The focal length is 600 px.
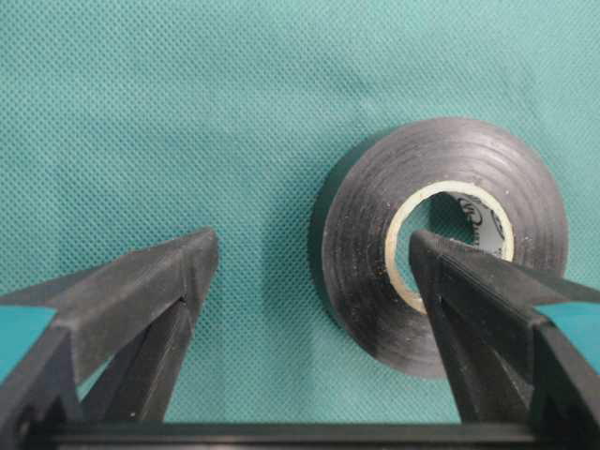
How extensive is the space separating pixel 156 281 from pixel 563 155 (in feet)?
0.43

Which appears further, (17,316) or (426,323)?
(426,323)

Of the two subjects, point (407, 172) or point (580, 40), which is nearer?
point (407, 172)

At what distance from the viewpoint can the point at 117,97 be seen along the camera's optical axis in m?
0.16

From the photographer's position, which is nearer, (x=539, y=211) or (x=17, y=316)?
(x=17, y=316)

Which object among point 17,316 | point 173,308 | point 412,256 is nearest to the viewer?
point 17,316

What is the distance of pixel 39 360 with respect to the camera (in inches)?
3.55

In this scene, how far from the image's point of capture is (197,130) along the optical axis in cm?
16.2

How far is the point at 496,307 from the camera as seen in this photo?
0.11 meters

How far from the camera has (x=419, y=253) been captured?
15.8cm

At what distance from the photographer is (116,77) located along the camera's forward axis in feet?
0.51

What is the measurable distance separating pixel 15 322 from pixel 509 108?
0.481 feet

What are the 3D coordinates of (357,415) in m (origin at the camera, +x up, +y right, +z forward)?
(-0.058, 0.020, 0.177)

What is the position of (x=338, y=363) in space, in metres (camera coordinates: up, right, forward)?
(-0.042, 0.014, 0.174)

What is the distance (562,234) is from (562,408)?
0.295 ft

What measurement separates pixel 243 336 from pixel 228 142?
0.178ft

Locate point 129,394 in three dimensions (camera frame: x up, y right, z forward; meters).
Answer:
(-0.037, -0.034, 0.128)

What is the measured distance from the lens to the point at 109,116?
0.516ft

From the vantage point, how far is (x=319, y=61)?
167mm

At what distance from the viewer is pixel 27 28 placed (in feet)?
0.50

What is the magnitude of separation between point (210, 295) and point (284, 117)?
0.176 feet

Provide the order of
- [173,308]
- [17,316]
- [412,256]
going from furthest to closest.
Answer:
[412,256]
[173,308]
[17,316]

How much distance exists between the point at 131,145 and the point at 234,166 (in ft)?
0.09
